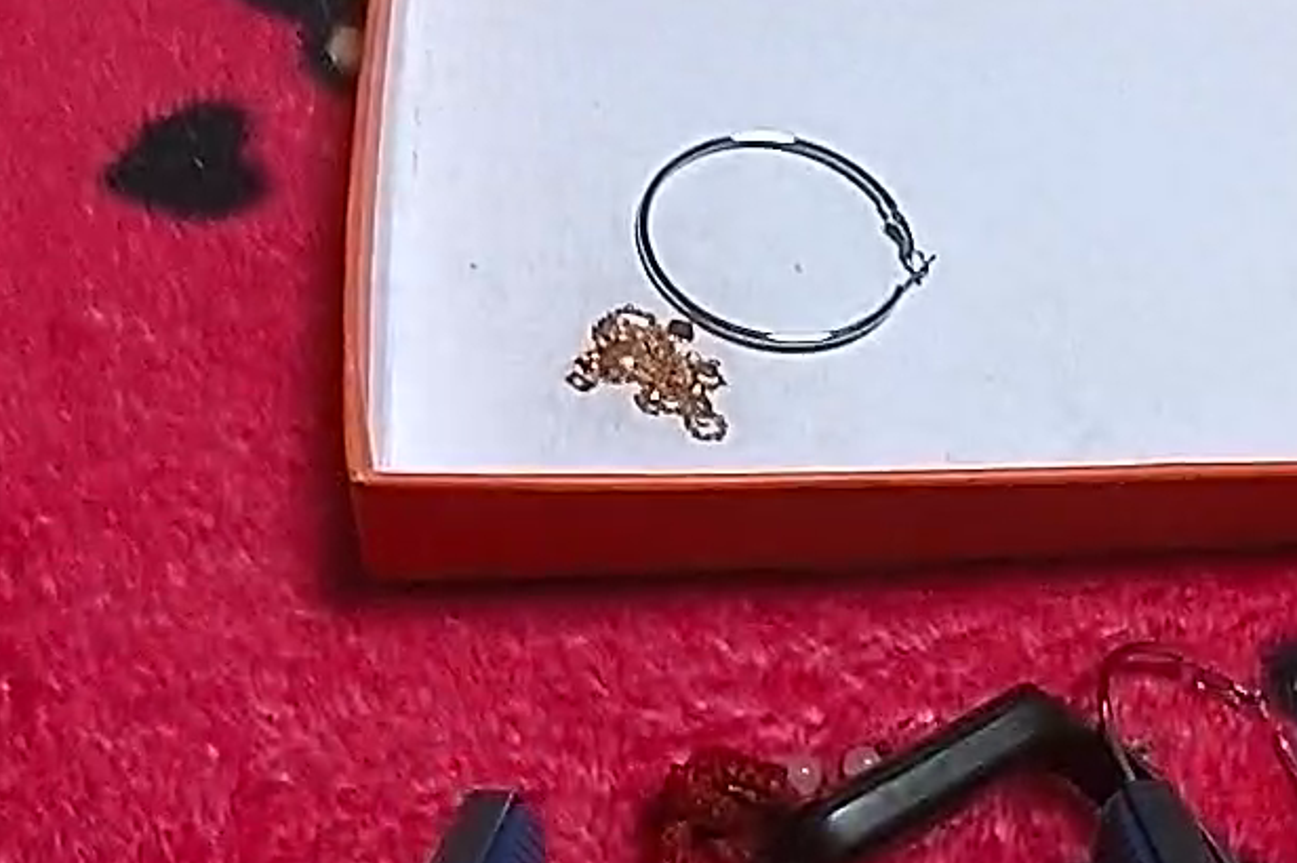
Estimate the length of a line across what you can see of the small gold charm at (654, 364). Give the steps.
Physical span ≈ 2.3 cm
Edge pixels: (589, 339), (718, 390)
Span in the image = sqrt((718 - 589)^2 + (390 - 339)^2) = 139 px
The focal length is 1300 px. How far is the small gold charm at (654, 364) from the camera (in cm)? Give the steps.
Depth = focal length * physical span / span in the image = 1300 * 2.3 / 139 = 21.5 cm
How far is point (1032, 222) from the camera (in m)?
0.246
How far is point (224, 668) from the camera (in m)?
0.170
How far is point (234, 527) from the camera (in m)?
0.181
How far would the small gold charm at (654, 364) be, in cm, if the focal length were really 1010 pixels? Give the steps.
Depth = focal length * physical span / span in the image = 1010 * 2.3 / 139 = 16.7 cm
